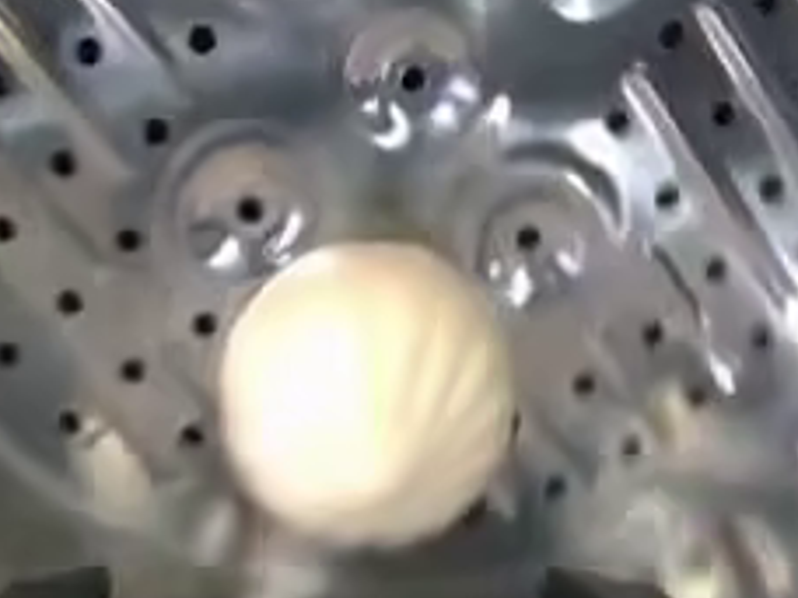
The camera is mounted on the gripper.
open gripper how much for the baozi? 70 mm
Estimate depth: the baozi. Looks like 258 mm.
